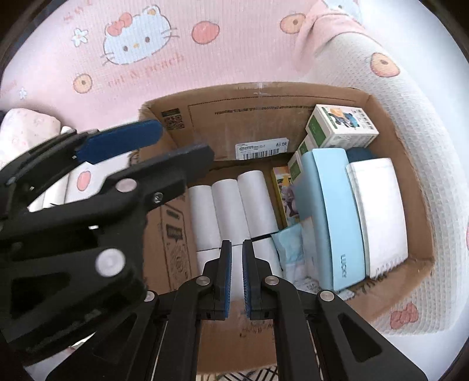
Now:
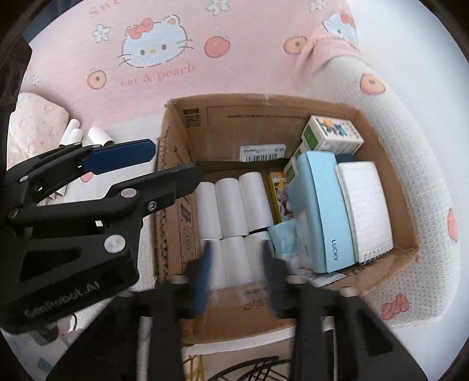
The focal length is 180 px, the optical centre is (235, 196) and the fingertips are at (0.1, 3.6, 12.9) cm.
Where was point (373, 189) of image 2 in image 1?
[389, 192]
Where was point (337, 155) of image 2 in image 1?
[348, 150]
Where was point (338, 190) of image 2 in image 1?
[350, 195]
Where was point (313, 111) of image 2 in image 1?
[318, 99]
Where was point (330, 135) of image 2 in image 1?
[340, 128]
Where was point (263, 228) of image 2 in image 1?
[266, 235]
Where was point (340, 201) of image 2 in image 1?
[352, 208]
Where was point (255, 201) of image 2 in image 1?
[257, 204]
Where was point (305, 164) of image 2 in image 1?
[311, 163]
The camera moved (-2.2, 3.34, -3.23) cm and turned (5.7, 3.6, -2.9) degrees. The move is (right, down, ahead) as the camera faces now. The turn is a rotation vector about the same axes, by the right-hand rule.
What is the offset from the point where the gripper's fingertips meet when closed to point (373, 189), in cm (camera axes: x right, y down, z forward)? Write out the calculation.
Match in image 1: (389, 192)
Lens distortion: too large to triangulate
Estimated depth ≈ 18.9 cm
Right of the camera ≈ 18.3 cm
Down from the camera ≈ -1.0 cm
Offset = (right, down, depth) − fingertips = (18.3, -1.0, 18.9) − (0.1, 3.6, 12.9) = (18.2, -4.6, 6.0) cm
Between the fingers? no
